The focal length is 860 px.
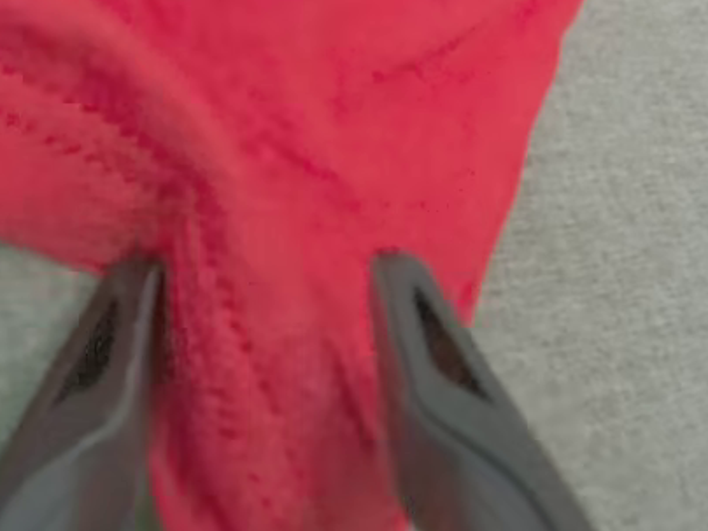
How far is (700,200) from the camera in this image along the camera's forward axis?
16.5 centimetres

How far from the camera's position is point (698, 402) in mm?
147

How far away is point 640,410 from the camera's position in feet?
0.455

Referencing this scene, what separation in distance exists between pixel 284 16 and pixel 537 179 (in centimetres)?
5.1

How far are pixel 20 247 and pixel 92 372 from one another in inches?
0.68

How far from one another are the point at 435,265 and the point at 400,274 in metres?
0.023

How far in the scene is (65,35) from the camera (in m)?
0.088

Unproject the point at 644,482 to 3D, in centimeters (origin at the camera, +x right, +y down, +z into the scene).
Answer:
(4.1, 3.1, 13.5)

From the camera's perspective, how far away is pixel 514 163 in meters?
0.134

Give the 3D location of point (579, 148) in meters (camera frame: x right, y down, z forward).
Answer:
(0.037, -0.020, 0.149)

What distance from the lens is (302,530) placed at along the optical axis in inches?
3.81

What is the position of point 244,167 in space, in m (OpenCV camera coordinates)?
(-0.013, -0.012, 0.102)

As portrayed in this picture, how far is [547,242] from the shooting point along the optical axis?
0.452 ft

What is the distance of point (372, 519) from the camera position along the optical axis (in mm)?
103

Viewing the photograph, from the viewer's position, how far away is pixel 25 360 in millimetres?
86

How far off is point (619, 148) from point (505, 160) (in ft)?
0.106

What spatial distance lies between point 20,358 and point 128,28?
38mm

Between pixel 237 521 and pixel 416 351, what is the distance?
0.027 metres
